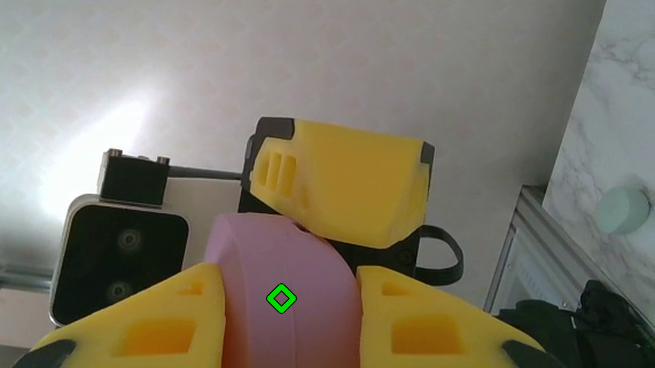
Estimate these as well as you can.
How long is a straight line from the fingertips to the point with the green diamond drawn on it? 0.8in
